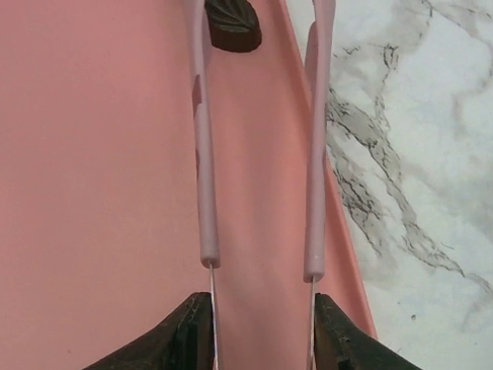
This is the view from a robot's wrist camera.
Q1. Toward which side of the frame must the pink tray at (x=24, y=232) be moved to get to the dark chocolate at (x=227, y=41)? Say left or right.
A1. right

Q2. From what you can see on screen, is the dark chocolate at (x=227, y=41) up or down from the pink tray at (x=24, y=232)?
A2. up

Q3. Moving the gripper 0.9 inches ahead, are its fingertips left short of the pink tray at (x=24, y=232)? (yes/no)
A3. yes

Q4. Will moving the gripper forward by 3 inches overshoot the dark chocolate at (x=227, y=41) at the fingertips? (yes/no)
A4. no

